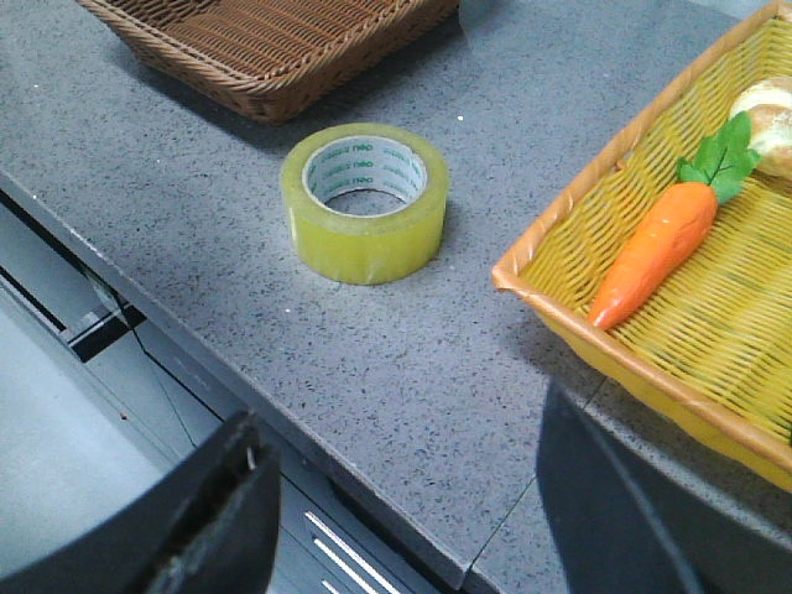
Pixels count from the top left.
<question>Would you say the orange toy carrot is left or right of the gripper?</question>
<answer>Right.</answer>
<question>how far till the fingertips are even with the tape</question>
<answer>About 34.0 centimeters.</answer>
<question>my fingertips and the yellow basket at column 702, row 353: how far apart?</question>
<answer>About 30.8 centimeters.</answer>
<question>How far must you still advance to be level with the orange toy carrot?</question>
<answer>About 27.8 centimeters.</answer>
<question>Sideways move to line up with the tape, please.</question>
<answer>Left: 3.5 centimeters.</answer>
<question>Hand frame: the tape's up/down offset from the tool axis?</question>
<answer>Up: 0.2 centimeters.</answer>
